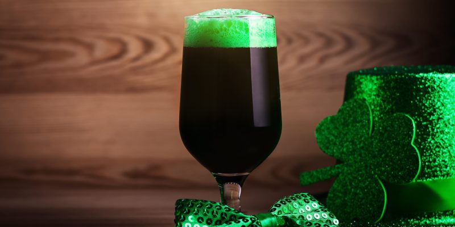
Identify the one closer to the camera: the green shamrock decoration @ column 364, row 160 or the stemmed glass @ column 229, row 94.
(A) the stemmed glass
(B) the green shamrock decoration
(A)

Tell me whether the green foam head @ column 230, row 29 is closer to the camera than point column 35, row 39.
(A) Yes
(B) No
(A)

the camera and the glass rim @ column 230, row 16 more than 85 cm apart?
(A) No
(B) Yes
(A)

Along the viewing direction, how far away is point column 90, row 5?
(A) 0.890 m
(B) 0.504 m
(A)

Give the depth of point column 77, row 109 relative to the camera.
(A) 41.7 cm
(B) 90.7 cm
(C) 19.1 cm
(B)

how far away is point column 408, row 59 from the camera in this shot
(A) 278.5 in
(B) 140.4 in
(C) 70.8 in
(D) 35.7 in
(D)

